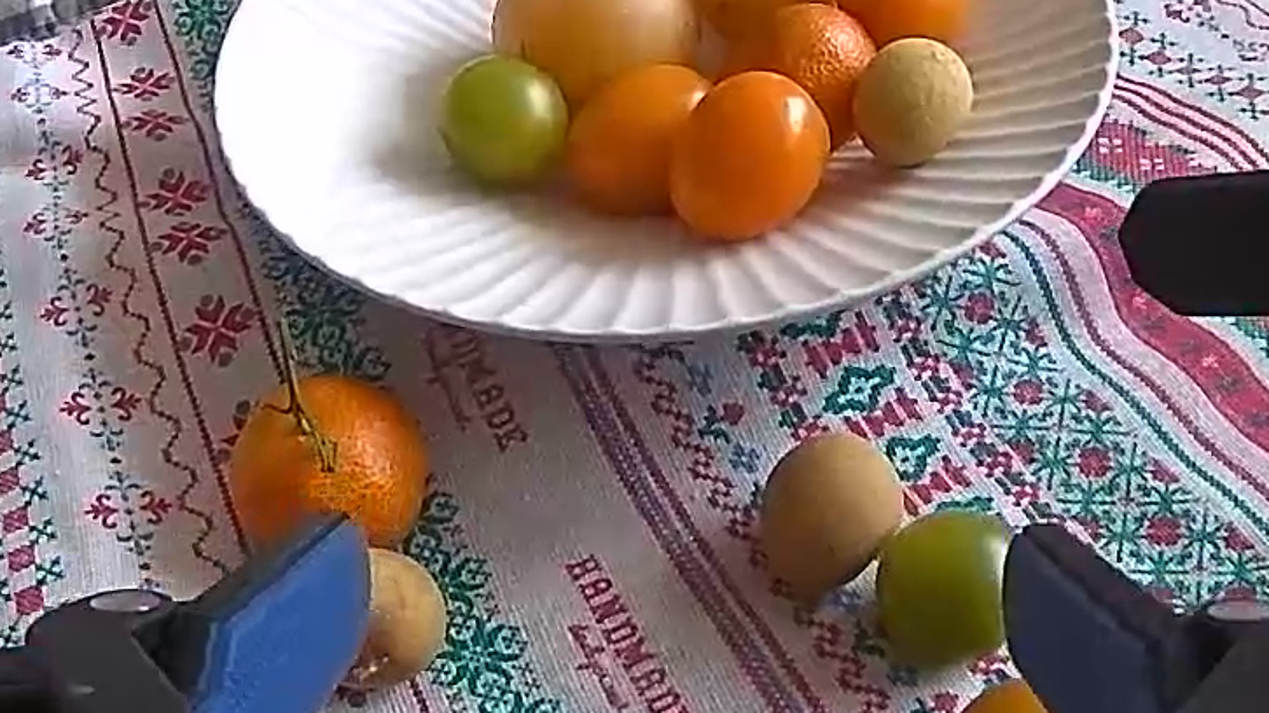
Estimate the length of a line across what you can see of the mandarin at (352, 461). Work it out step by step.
Actual span ~ 3.8 cm
Opposite edges: (231, 460), (427, 463)
Span in pixels = sqrt((427 - 231)**2 + (463 - 460)**2) = 196 px
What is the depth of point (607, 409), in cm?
26.5
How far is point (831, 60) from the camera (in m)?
0.283
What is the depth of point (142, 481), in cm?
25.4
